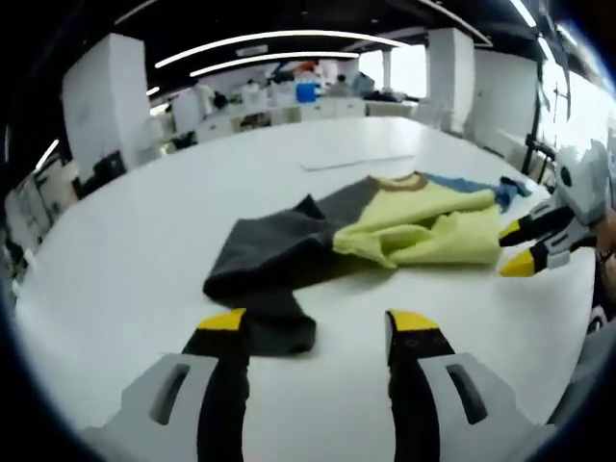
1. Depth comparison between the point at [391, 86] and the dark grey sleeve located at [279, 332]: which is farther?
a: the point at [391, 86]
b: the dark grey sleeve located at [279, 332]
a
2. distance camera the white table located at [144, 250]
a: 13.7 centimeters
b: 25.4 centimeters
b
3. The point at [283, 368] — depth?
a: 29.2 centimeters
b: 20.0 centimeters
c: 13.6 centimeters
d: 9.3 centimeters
c
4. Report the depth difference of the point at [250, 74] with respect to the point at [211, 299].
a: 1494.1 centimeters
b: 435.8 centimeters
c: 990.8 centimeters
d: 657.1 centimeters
b
